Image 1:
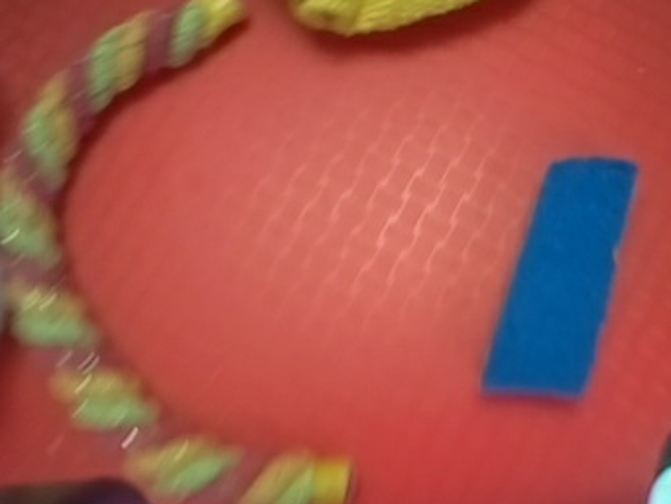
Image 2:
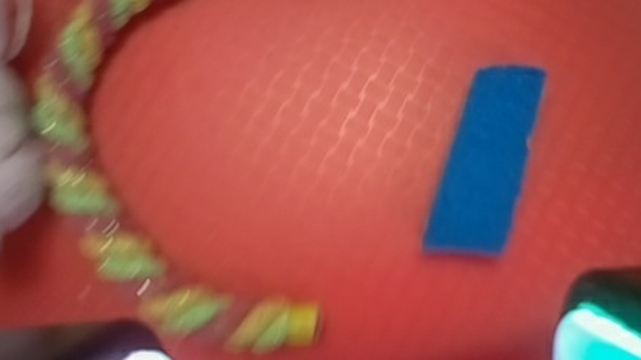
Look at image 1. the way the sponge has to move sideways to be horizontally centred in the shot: left.
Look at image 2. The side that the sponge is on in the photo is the right.
